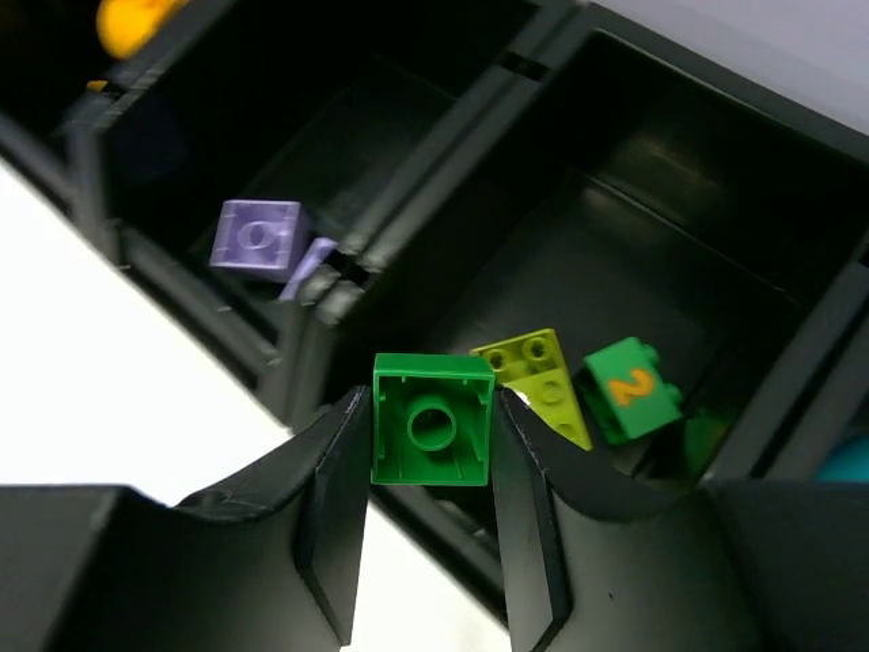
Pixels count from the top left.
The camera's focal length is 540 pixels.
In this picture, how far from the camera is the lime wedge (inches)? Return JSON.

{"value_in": 7.7}

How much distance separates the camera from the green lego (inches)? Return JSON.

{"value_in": 5.5}

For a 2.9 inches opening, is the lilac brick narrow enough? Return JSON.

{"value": true}

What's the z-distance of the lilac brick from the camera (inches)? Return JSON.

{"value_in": 9.0}

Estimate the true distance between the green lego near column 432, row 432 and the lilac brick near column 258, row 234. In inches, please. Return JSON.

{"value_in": 5.3}

